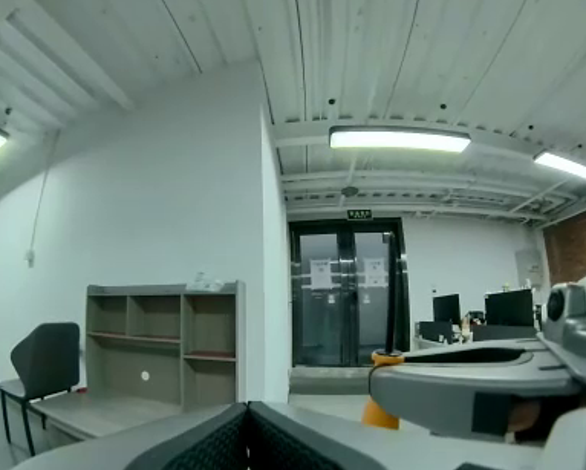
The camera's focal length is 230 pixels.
the spot at pixel 317,146 observed depth: 2.51 metres
true distance the spot at pixel 358,314 to the spot at pixel 130,189: 3.36 metres
distance from the spot at pixel 423,411 to the spot at pixel 153,418: 1.03 metres
sensor-to-spot at pixel 130,189 distance: 1.21 metres
